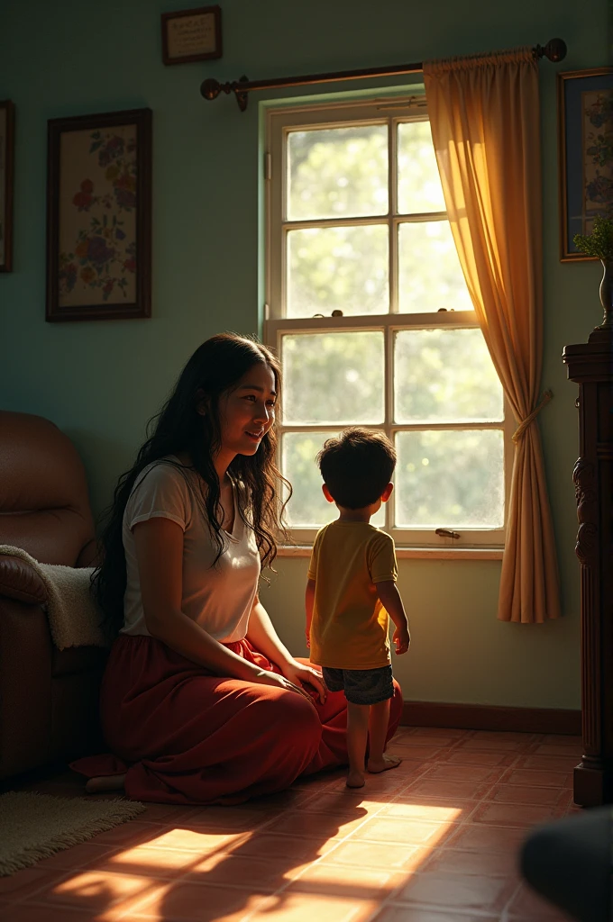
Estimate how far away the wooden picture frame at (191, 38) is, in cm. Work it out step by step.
Edge pixels: (161, 35), (222, 35)
Physical span ~ 23.2 cm
Span in pixels = 222 - 161 = 61 px
Focal length ~ 1000 px
Distance from the camera = focal length * physical span / span in pixels = 1000 * 23.2 / 61 = 380.3 cm
